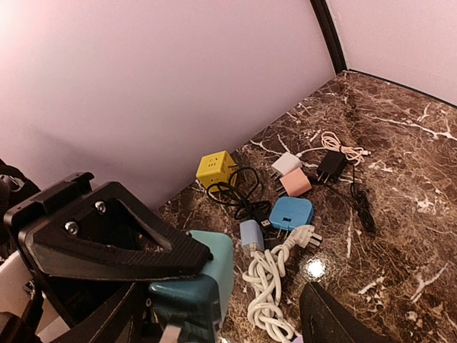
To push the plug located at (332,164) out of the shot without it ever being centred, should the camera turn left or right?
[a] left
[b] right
[a] left

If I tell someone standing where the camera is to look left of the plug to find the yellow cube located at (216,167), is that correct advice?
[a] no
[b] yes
[b] yes

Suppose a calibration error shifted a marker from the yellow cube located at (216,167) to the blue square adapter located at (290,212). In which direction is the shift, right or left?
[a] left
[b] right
[b] right

